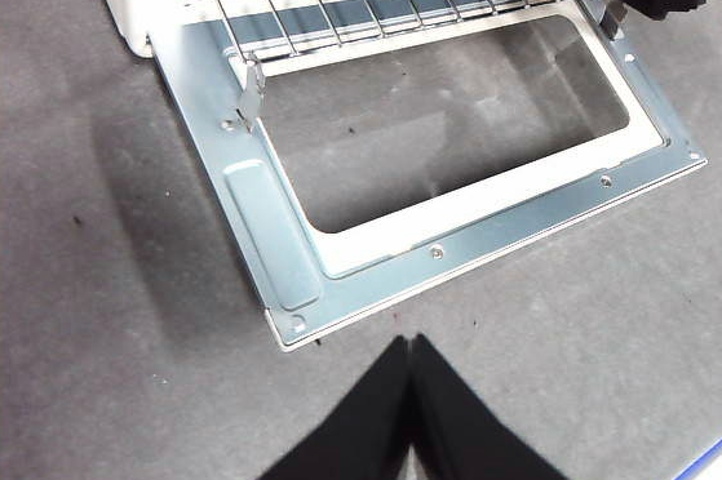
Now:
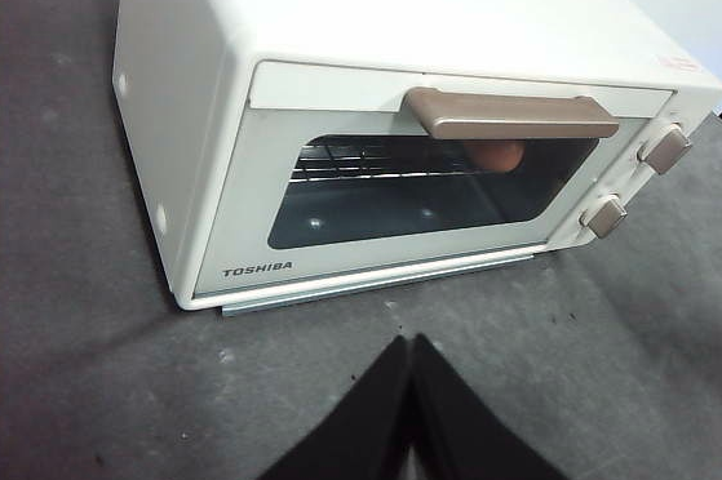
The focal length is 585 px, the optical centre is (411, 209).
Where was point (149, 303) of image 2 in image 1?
[106, 52]
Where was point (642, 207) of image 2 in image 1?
out of view
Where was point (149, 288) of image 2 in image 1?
[103, 34]
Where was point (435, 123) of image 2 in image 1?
out of view
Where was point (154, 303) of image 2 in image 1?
[112, 52]
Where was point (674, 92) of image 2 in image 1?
out of view
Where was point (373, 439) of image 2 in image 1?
on the gripper
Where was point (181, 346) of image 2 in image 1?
[151, 100]
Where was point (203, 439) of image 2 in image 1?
[189, 197]
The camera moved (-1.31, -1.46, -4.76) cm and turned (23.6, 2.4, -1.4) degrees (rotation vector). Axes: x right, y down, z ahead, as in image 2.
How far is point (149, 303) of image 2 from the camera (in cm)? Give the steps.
In image 1: (106, 52)
Lens distortion: small
Corrected for the turn = (106, 52) rotated by (-23.6, -2.4, 1.4) degrees = (83, 289)
Parallax in x = 83 - 149 = -66 px
Pixels from centre = 83 - 411 = -328 px
Depth = (focal length * move right - pixels from centre * move ahead) / parallax = (585 * (-1.31) - (-328) * (-4.76)) / (-66) = (-766.35 - 1561.28) / (-66) = -2327.63 / (-66) = 35.3 cm
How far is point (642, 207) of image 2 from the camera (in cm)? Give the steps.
In image 1: out of view, so can't triangulate
Estimated depth ≈ 69.9 cm
